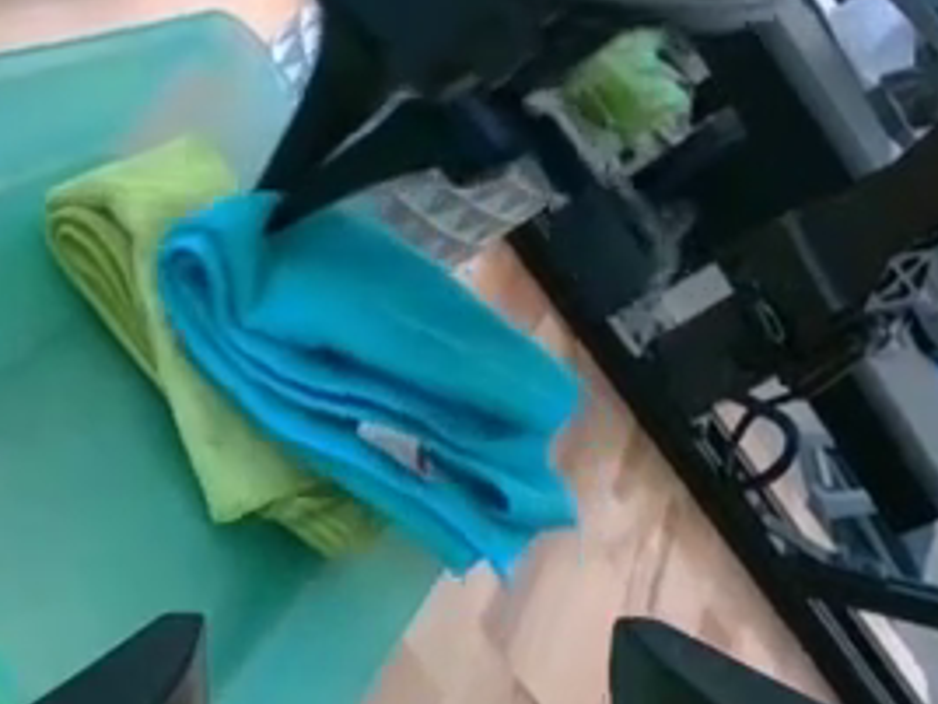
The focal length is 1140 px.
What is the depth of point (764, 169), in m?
0.909
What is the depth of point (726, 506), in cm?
69.1
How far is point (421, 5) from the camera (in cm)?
26.5
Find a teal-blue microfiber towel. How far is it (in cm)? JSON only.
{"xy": [379, 369], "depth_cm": 35.2}
